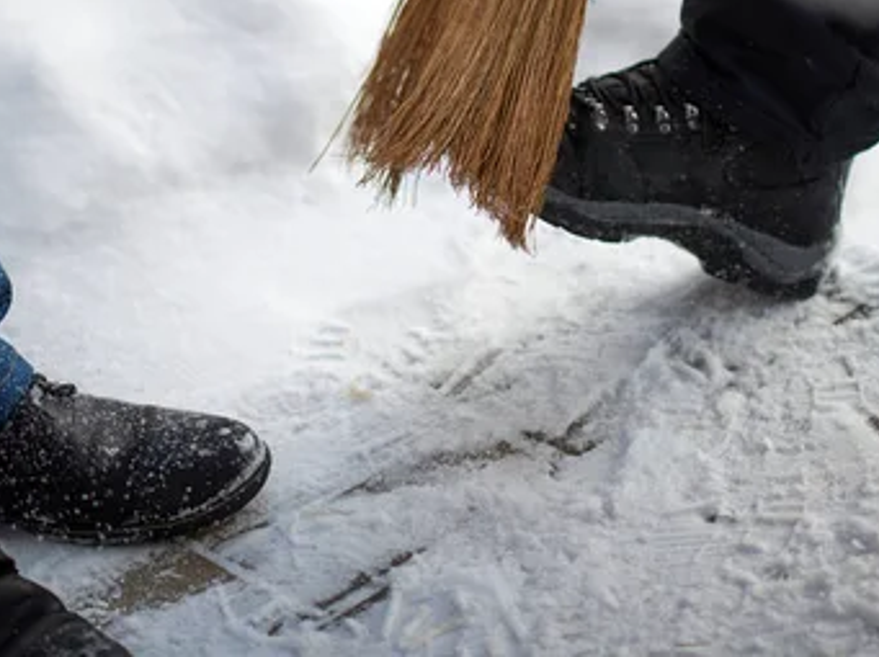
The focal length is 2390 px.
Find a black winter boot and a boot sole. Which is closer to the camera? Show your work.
Black winter boot: pixel (112, 467), depth: about 202.8 cm
Boot sole: pixel (699, 240), depth: about 228.0 cm
Comparison: 202.8 < 228.0
Closer: black winter boot
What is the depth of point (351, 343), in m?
2.32
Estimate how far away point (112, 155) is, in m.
2.58
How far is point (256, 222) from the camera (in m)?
2.55
